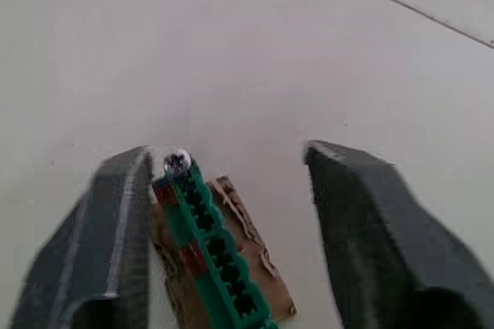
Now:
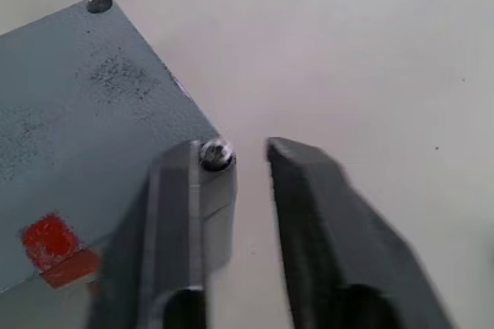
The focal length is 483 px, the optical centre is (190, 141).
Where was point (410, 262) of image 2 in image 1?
on the gripper
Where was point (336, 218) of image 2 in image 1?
on the gripper
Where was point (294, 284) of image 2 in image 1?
on the gripper
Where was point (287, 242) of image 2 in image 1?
on the gripper
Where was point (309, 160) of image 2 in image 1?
on the gripper
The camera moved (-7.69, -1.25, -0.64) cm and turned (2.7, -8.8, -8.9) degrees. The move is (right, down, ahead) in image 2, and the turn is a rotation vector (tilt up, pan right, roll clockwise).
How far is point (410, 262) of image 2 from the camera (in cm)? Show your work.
Match in image 1: it moves with the camera, so can't triangulate
Depth by eye ≈ 6.6 cm
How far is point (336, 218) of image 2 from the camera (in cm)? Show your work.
Match in image 1: it moves with the camera, so can't triangulate
Depth by eye ≈ 6.9 cm
